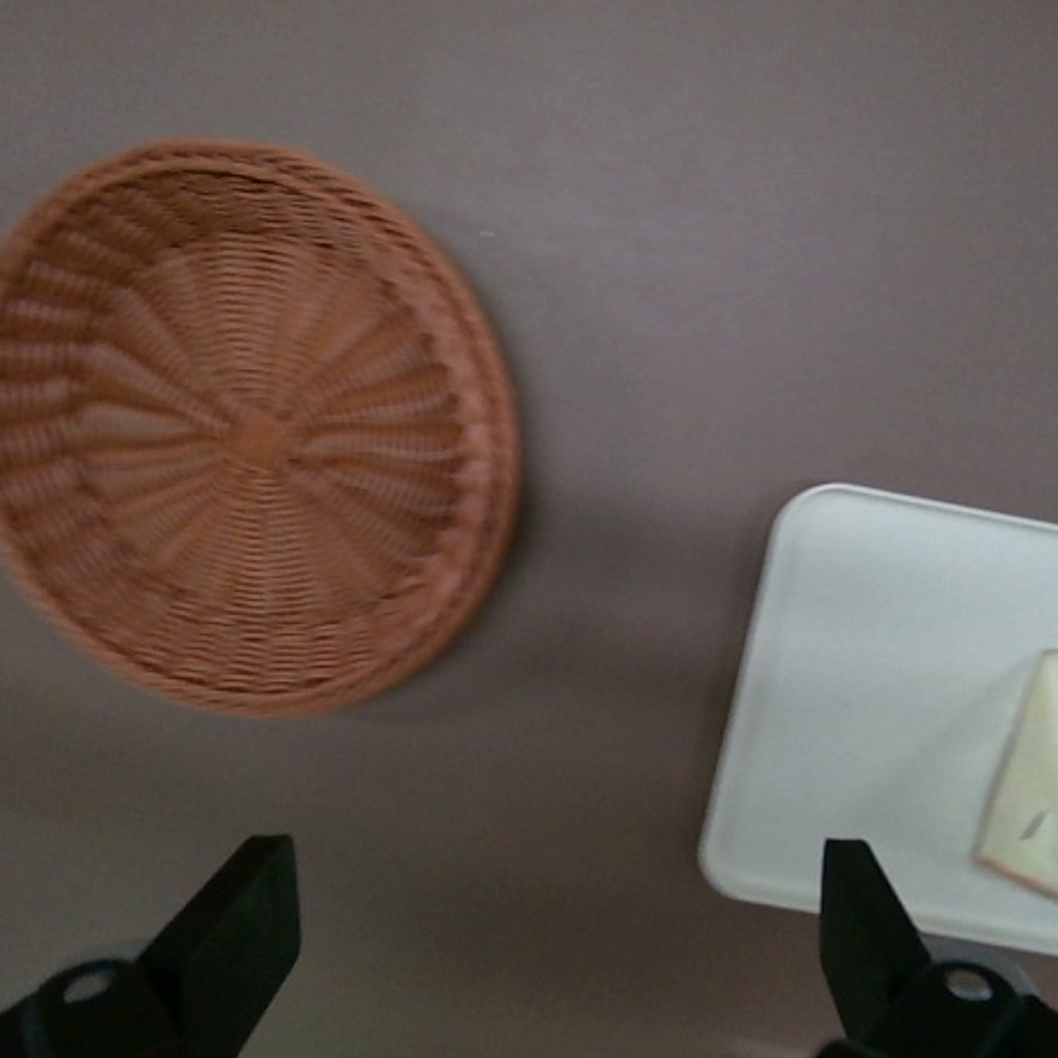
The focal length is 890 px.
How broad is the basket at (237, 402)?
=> 28.9 centimeters
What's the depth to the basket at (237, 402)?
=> 48.7 centimeters
